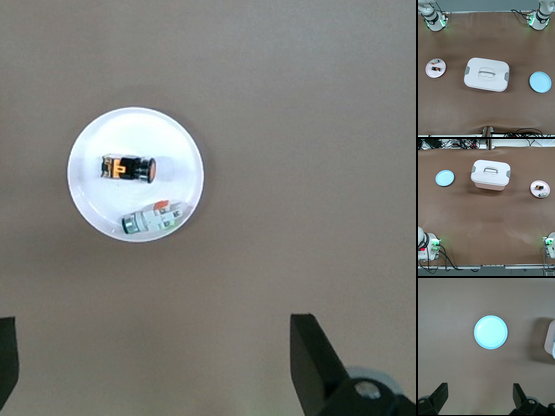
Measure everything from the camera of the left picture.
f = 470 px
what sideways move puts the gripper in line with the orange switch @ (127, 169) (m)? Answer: About 0.058 m left, I think.
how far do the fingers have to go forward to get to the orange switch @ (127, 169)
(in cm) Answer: Approximately 44.3 cm.
